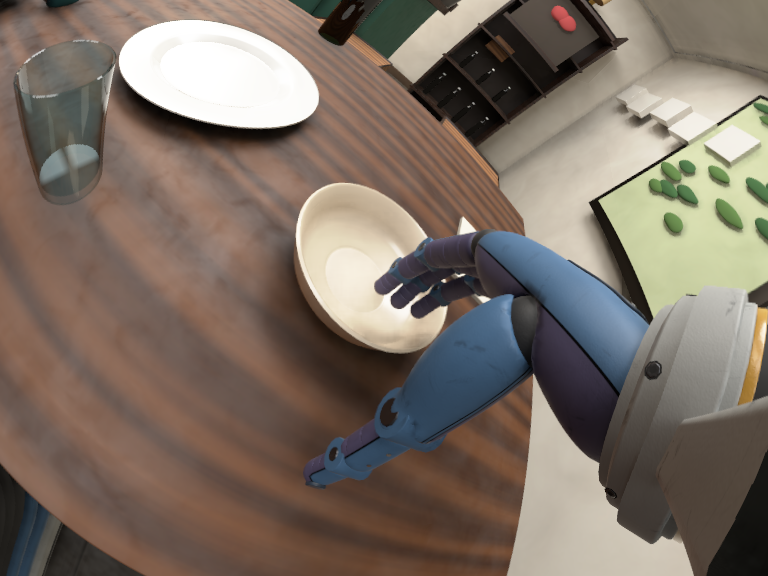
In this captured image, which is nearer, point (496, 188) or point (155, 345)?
point (155, 345)

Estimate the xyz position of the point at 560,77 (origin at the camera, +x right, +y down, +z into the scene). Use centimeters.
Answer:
(190.3, -227.0, 231.8)

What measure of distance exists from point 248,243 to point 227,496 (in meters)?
0.177

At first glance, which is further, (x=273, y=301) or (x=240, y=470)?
(x=273, y=301)

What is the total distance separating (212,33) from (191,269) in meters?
0.353

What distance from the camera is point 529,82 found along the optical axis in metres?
2.563

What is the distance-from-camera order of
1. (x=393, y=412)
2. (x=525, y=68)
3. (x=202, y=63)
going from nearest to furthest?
(x=393, y=412), (x=202, y=63), (x=525, y=68)

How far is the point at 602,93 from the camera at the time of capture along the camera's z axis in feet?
7.878

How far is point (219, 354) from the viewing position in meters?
0.169

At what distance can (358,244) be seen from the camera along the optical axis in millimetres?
279

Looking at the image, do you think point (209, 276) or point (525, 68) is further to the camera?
point (525, 68)

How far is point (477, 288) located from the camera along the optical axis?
7.39 inches

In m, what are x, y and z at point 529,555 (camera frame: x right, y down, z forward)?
(0.556, 1.022, 0.738)

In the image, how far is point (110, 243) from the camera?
140mm

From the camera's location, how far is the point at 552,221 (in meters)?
2.086

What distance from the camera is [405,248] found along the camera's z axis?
298 mm

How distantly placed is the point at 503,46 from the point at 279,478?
3.603m

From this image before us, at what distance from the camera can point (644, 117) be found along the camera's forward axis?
1.710m

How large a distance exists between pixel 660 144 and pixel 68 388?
112.62 inches

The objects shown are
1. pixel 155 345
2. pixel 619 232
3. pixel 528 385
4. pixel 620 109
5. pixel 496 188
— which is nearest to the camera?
pixel 155 345

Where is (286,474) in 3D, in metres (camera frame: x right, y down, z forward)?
(-0.062, 0.120, 0.162)

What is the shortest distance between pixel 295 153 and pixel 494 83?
3517 millimetres

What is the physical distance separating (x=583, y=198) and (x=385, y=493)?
245.8cm
